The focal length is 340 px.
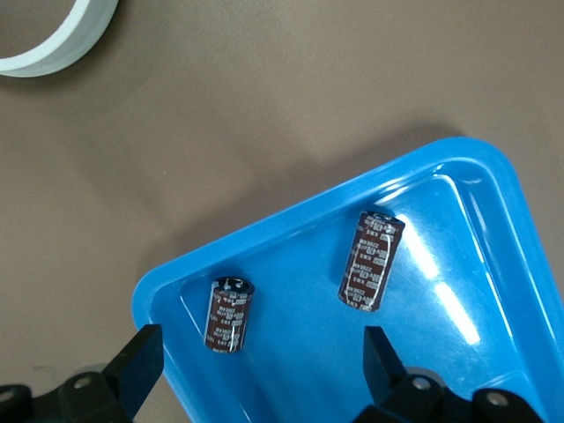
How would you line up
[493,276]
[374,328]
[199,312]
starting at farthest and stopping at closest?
[199,312], [493,276], [374,328]

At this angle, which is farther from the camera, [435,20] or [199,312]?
[199,312]

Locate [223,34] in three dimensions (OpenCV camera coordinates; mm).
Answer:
(-40, -118, 222)

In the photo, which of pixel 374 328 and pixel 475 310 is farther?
pixel 475 310

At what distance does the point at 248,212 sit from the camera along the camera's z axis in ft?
0.806

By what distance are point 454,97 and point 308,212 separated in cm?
12.0

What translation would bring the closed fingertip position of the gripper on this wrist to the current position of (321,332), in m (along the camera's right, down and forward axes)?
(0.038, 0.026, 0.092)

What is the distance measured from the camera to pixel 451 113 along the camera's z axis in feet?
0.721

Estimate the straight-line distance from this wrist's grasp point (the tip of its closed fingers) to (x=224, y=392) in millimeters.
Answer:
130

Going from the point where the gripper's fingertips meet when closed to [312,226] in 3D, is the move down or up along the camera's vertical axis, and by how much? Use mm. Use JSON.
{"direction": "up", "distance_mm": 55}

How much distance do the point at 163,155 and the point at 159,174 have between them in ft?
0.047

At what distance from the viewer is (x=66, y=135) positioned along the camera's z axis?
0.805ft

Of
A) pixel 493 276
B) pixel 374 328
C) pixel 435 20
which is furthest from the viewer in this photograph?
pixel 493 276

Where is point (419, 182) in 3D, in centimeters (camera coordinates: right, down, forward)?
(9.0, -2.2, 22.8)

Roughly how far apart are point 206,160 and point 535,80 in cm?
21.8

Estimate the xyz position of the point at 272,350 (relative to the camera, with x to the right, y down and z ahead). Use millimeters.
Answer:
(-9, 104, 263)

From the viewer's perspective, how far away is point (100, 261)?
0.264 meters

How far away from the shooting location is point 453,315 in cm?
24.4

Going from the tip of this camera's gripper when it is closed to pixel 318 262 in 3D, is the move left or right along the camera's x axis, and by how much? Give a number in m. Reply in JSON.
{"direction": "right", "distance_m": 0.035}

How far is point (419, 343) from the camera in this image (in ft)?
0.824

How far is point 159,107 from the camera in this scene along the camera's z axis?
0.773ft

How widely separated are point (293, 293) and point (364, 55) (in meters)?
0.170

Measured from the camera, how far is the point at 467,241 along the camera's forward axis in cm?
23.3

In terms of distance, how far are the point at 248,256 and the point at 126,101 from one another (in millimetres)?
138

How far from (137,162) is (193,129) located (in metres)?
0.049

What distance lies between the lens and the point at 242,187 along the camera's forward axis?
24.2cm

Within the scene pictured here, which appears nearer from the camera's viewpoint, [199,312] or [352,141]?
[352,141]
